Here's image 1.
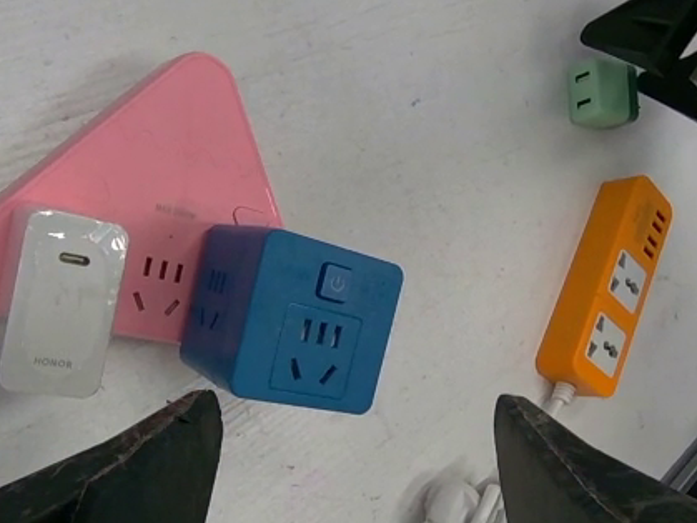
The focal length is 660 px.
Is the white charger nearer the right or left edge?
Left.

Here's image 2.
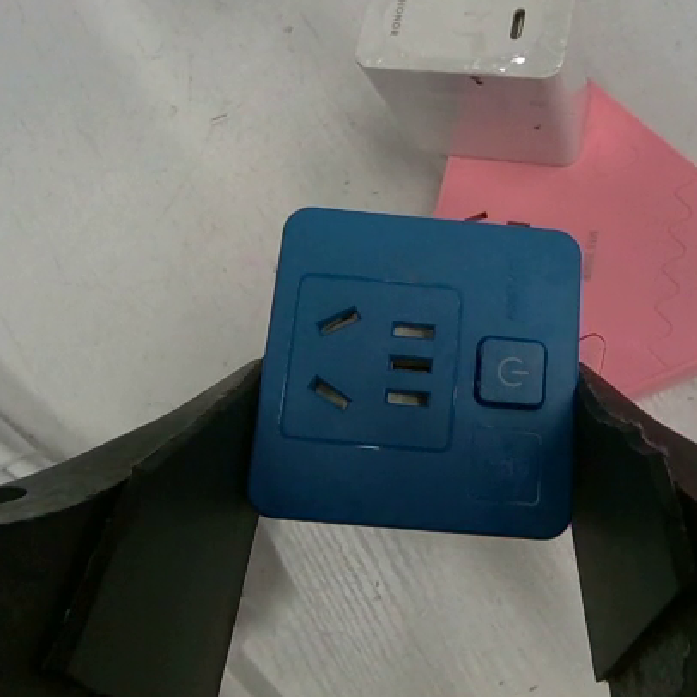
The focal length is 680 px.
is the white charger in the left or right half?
Right.

